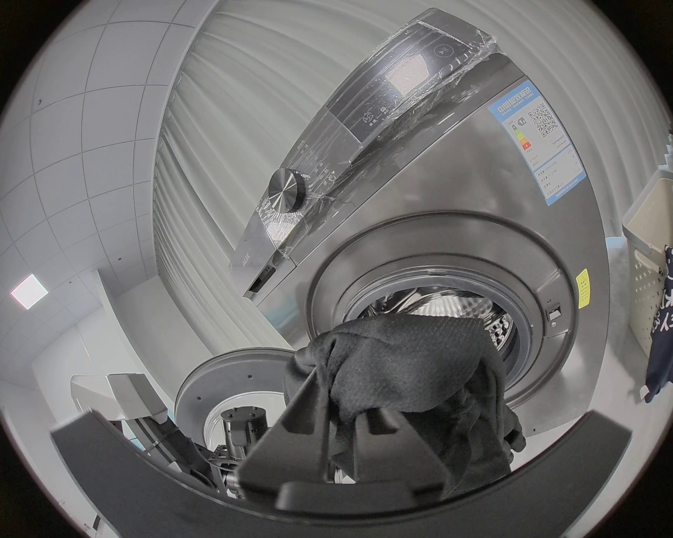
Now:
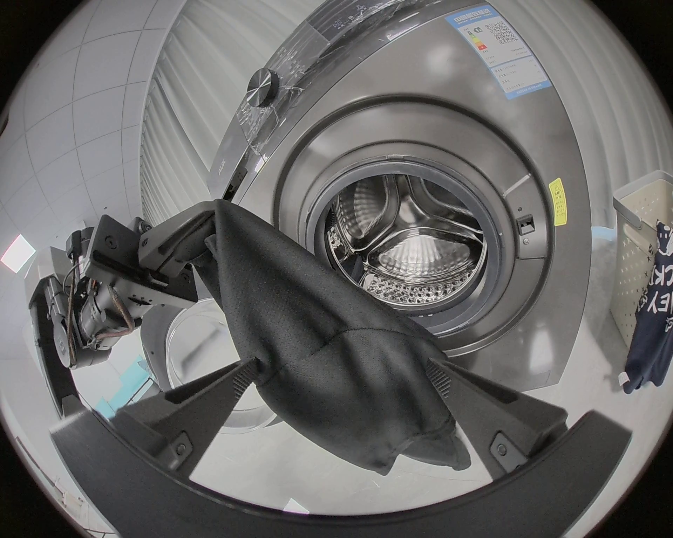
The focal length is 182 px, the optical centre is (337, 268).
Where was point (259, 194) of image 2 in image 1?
[291, 293]
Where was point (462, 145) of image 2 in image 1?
[498, 253]
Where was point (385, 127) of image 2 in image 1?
[422, 241]
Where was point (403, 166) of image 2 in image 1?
[441, 279]
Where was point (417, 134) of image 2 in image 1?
[455, 247]
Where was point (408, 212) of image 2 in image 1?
hidden
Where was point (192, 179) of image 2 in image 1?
[207, 241]
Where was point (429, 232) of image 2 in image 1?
[452, 293]
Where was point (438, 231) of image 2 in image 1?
[461, 291]
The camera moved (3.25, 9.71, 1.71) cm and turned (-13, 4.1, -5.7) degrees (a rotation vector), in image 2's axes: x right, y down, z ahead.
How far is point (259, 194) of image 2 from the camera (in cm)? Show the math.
Same point in image 1: (291, 293)
Lens distortion: too large to triangulate
Depth ≈ 30.3 cm
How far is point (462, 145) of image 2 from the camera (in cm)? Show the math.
Same point in image 1: (498, 253)
Lens distortion: too large to triangulate
Depth ≈ 14.8 cm
